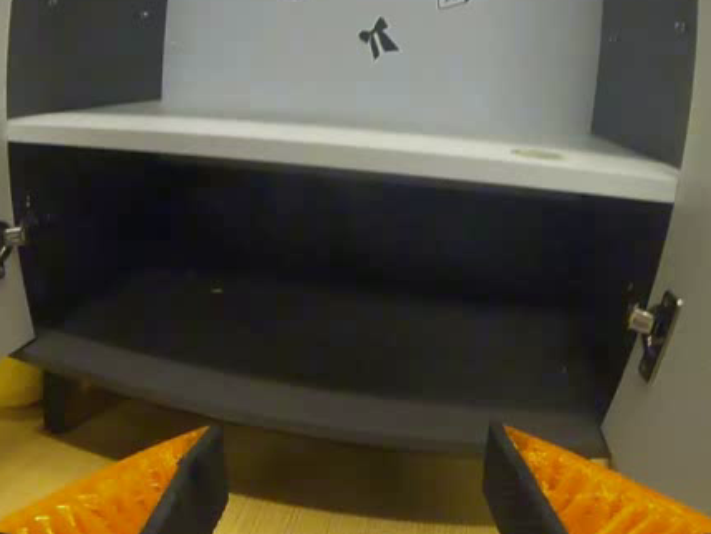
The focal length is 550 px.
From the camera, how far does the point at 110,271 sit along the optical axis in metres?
0.485

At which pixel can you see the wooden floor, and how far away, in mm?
[275, 508], 378 mm

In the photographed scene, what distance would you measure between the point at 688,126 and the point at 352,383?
0.960 ft

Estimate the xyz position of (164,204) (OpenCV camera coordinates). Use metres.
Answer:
(-0.217, -0.077, 0.574)

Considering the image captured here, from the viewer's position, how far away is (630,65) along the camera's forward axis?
38.4 cm

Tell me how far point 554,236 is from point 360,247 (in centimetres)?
20.3

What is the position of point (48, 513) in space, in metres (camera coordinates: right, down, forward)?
(-0.067, 0.064, 0.091)

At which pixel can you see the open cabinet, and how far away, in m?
[357, 151], 0.280 m

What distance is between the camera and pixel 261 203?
1.828ft

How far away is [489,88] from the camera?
19.95 inches

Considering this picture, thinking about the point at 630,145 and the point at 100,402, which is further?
the point at 100,402

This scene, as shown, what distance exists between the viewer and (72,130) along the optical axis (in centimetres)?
30.4

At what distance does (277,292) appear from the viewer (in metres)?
0.508

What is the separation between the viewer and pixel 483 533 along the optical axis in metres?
0.367

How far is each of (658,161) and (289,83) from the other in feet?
1.257

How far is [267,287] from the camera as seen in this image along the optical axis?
51.3 centimetres

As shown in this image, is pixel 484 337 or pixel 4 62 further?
pixel 484 337

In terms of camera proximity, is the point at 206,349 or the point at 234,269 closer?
the point at 206,349

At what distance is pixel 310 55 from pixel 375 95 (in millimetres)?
85
